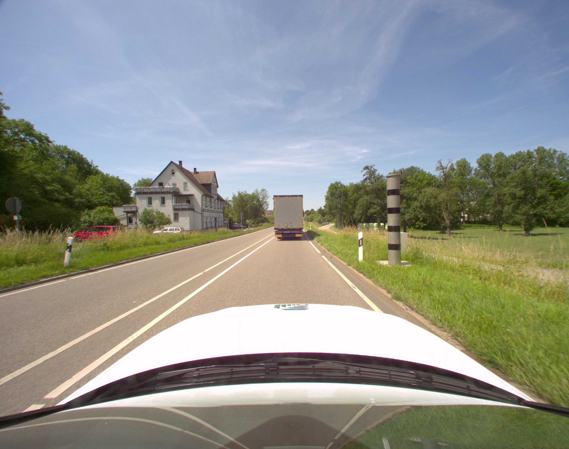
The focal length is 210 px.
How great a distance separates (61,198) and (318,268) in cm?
5329

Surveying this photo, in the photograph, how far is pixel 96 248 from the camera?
1097cm

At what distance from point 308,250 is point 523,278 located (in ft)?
29.0

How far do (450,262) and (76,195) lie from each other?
66775mm

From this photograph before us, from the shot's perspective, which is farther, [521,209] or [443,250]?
[521,209]

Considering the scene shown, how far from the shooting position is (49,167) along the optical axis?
159 feet

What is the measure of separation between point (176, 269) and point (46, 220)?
31.5 m

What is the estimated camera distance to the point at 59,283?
5.76 m

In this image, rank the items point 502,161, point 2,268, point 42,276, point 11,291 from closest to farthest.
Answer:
point 11,291 < point 42,276 < point 2,268 < point 502,161

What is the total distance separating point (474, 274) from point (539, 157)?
298 ft

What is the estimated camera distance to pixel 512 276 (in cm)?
435

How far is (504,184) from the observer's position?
166 ft

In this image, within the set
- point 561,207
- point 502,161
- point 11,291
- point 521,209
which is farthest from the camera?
point 502,161

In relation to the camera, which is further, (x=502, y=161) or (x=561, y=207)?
(x=502, y=161)

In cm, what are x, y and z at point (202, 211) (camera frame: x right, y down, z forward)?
(-1705, -227, 4213)

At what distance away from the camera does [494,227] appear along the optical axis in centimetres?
6037

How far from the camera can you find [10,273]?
5.96 m

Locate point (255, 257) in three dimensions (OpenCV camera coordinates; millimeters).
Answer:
(-1499, 1539, 9687)

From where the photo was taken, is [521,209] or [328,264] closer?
[328,264]

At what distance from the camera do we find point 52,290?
203 inches

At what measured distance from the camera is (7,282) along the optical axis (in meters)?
5.24

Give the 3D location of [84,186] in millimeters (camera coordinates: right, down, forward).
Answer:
(-59751, -10709, 62285)

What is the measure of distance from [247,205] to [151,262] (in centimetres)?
6534
